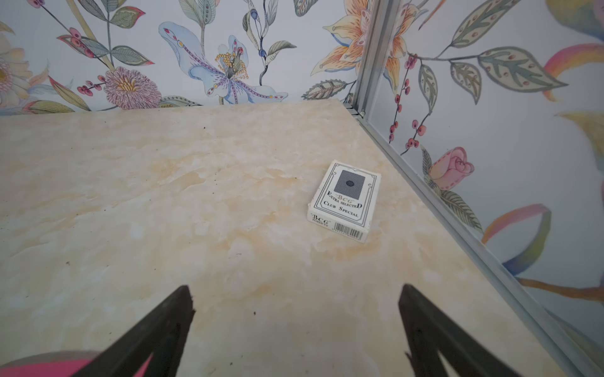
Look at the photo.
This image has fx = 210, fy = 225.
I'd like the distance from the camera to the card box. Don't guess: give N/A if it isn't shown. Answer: 23.8 cm
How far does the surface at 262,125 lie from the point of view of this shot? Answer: 39.1 cm
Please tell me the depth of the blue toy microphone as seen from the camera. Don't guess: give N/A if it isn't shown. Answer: N/A
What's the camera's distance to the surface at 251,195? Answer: 26.4 cm
